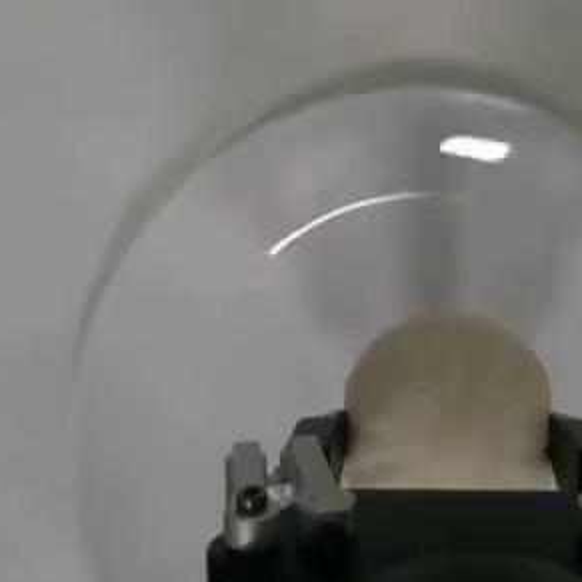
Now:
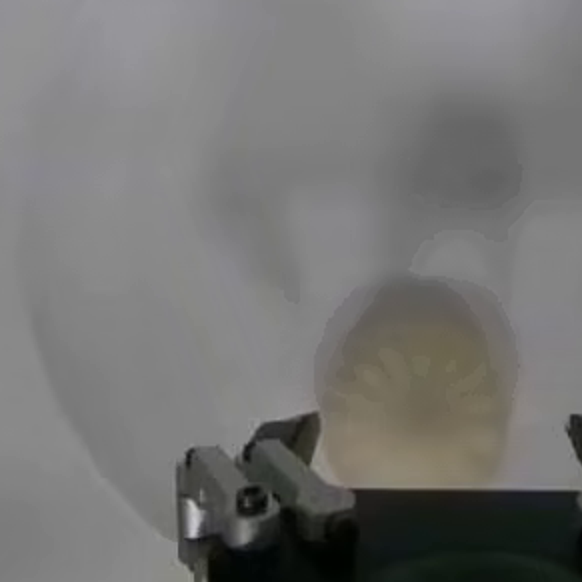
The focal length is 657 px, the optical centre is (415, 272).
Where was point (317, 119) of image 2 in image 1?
[328, 334]
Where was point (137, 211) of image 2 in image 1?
[164, 419]
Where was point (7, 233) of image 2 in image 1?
[41, 439]
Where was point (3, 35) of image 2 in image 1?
[43, 258]
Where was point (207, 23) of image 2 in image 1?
[233, 254]
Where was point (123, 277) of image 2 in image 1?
[150, 479]
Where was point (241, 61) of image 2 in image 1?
[262, 285]
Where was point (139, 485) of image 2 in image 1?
out of view
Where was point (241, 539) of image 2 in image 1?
on the gripper
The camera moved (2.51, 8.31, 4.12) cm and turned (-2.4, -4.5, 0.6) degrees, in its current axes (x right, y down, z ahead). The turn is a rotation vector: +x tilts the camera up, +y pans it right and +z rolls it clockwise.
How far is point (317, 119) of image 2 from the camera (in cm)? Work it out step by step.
Match in image 1: (328, 334)
Lens distortion: small
With the camera's turn undone = (328, 334) rotated by (2.4, 4.5, -0.6) degrees = (381, 307)
Parallax in y = 307 - 119 = 188 px
Pixels from centre = 307 - 272 = 35 px
Depth = (focal length · move down - pixels from centre · move ahead) / parallax = (657 · 8.31 - 35 · 4.12) / 188 = (5459.67 - 144.2) / 188 = 5315.47 / 188 = 28.3 cm
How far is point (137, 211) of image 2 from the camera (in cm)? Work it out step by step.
Match in image 1: (164, 419)
Lens distortion: small
With the camera's turn undone = (164, 419) rotated by (2.4, 4.5, -0.6) degrees = (225, 389)
Parallax in y = 389 - 211 = 178 px
Pixels from centre = 389 - 272 = 117 px
Depth = (focal length · move down - pixels from centre · move ahead) / parallax = (657 · 8.31 - 117 · 4.12) / 178 = (5459.67 - 482.04) / 178 = 4977.63 / 178 = 28.0 cm
